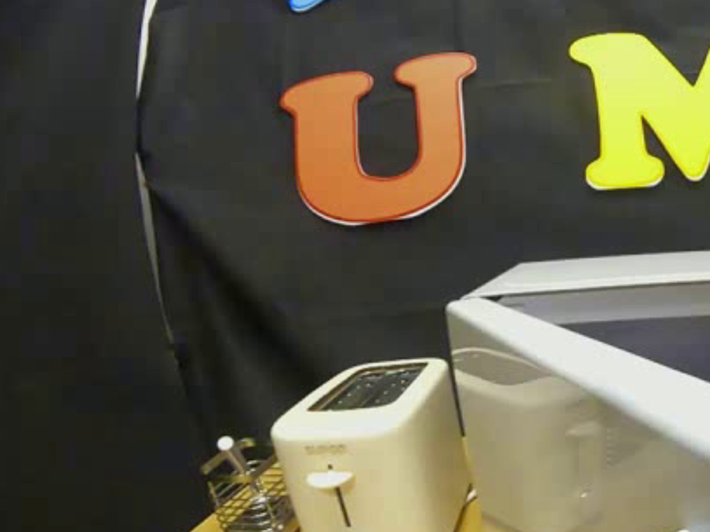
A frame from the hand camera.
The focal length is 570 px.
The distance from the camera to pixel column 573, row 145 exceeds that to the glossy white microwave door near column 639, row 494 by 60.3 cm.
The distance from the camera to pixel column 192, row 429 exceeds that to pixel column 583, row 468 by 70.0 cm.
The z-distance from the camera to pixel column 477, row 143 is 78.8 cm.
